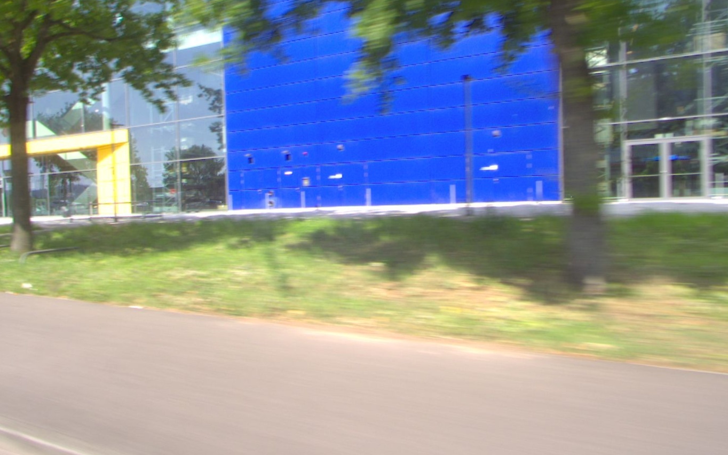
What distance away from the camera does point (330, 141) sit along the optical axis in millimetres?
25967

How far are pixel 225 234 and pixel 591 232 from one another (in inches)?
356

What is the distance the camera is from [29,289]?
7.88 meters

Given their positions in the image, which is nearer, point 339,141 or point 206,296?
point 206,296

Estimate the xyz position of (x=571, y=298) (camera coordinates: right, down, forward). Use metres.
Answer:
(2.52, 0.83, 6.70)

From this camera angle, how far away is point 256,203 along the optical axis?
27790 mm

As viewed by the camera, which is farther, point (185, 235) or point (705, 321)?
point (185, 235)

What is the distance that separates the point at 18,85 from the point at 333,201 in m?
16.2

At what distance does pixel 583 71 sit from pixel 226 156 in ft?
78.6

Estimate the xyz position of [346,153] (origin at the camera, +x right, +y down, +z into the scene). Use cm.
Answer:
(-88, -353, 2566)

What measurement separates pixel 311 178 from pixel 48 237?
44.6 feet

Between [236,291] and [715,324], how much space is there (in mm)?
5514

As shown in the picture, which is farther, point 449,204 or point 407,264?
point 449,204

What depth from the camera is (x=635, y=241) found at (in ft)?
31.6

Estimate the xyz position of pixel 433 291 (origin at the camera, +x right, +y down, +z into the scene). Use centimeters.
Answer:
(95, 85, 743)

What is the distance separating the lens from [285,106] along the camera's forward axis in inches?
1055

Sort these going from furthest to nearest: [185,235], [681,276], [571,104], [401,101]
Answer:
[401,101], [185,235], [681,276], [571,104]

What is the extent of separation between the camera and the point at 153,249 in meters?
12.4

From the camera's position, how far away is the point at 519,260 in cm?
909

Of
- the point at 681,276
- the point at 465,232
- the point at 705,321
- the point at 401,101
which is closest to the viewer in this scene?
the point at 705,321

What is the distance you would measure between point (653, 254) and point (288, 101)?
20.9 m

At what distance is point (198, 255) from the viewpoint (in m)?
10.7

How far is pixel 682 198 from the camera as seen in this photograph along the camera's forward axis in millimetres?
20769
